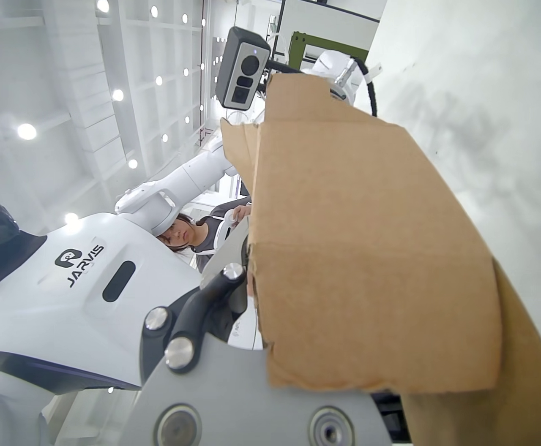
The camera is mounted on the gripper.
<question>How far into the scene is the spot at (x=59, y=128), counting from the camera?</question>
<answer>approx. 3.56 meters</answer>
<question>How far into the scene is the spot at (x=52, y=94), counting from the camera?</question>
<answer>approx. 3.31 meters</answer>
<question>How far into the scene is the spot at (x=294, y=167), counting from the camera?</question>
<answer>approx. 0.08 meters</answer>
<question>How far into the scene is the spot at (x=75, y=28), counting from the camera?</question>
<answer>approx. 3.23 meters</answer>
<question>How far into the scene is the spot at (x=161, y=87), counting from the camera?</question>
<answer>approx. 5.14 meters</answer>
